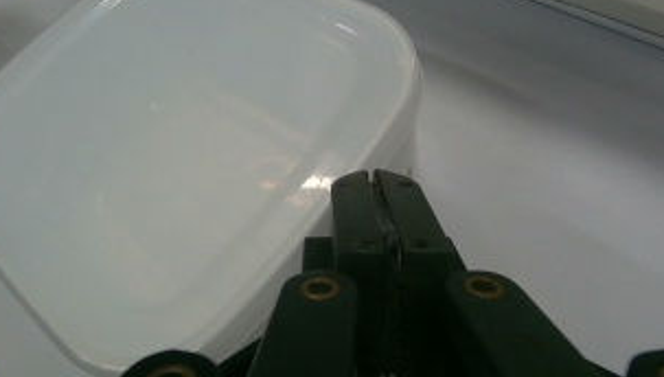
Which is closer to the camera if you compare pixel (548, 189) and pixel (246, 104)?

Pixel (548, 189), I think.

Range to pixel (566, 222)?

I'd estimate 15.5 centimeters.

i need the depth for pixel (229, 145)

18.0 centimeters or so.

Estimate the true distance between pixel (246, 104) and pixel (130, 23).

Somewhere around 6.8 centimeters.

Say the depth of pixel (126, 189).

Roughly 17.7 centimeters.

